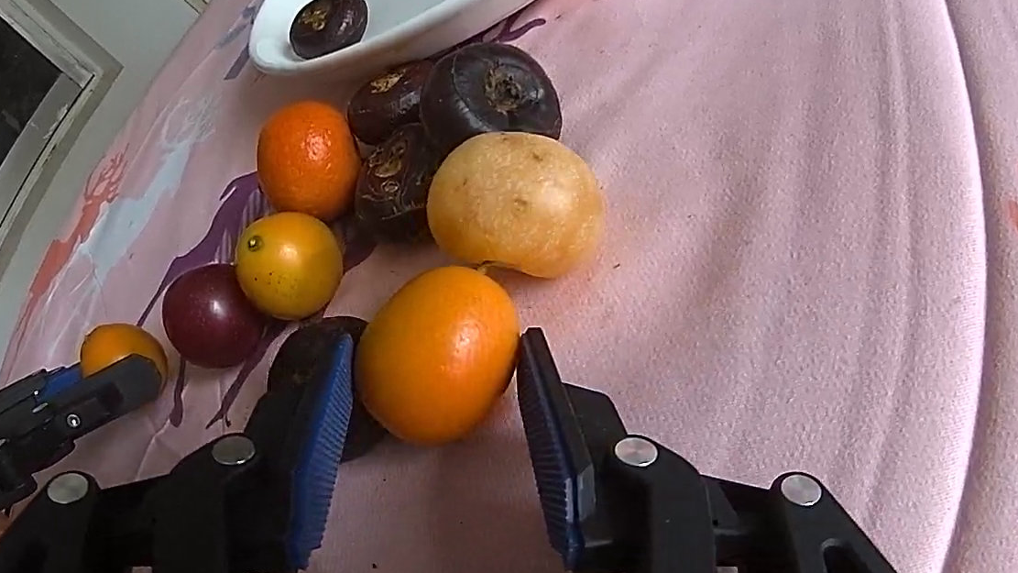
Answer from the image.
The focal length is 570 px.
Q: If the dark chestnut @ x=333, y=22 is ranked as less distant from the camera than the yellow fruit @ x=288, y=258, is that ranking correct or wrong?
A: Wrong
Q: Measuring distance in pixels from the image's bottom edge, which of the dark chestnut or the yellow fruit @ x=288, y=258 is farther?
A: The dark chestnut
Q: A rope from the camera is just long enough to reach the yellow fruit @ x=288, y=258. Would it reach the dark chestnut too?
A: No
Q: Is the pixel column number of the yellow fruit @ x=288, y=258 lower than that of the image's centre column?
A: Yes
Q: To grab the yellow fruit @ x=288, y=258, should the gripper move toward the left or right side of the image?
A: Left
